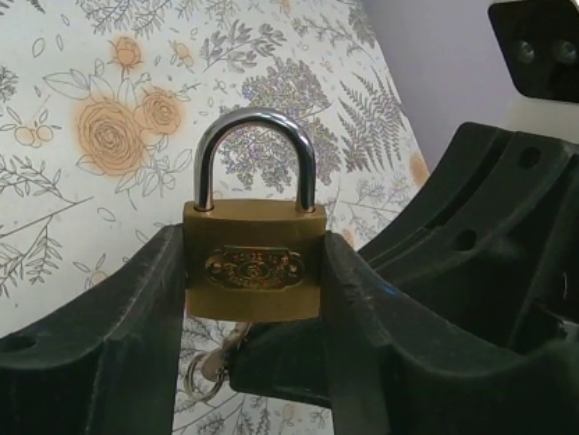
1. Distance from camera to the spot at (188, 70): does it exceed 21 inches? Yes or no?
no
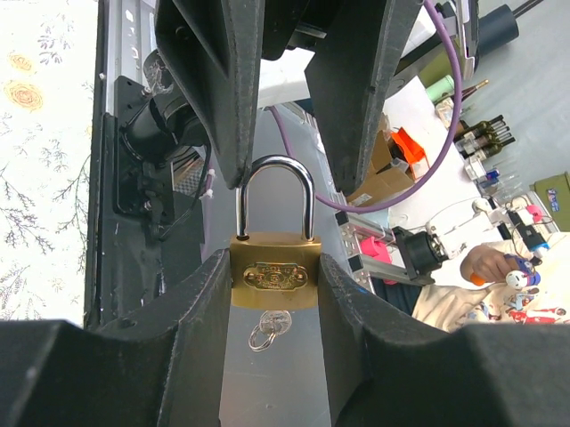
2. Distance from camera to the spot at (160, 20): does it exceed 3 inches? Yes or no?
yes
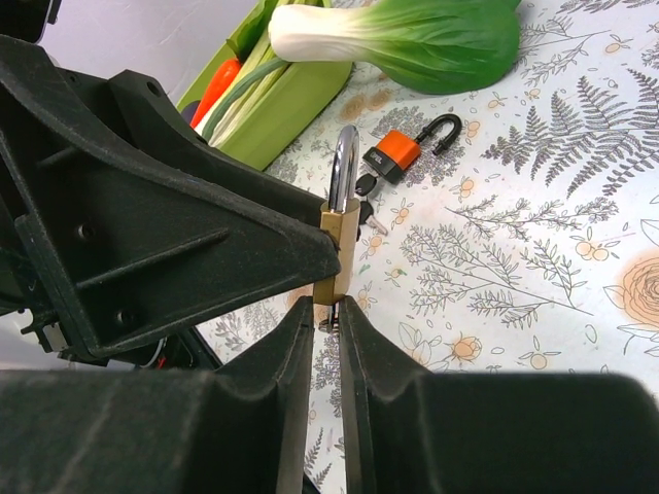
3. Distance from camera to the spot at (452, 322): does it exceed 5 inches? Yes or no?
yes
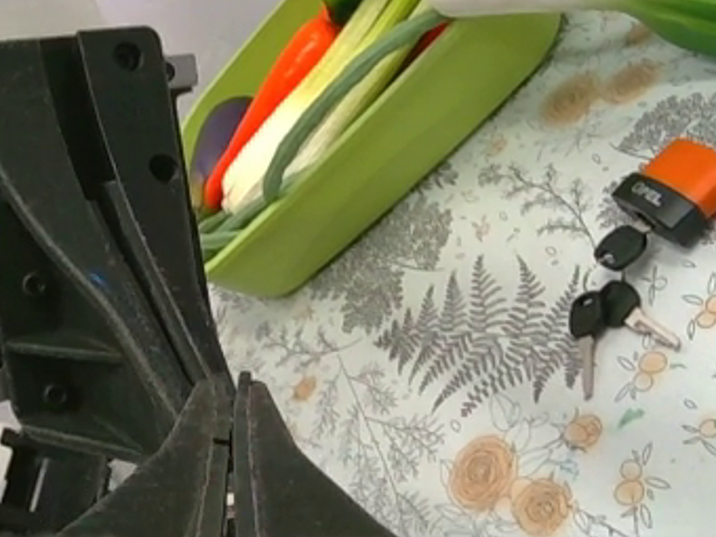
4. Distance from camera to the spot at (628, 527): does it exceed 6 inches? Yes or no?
yes
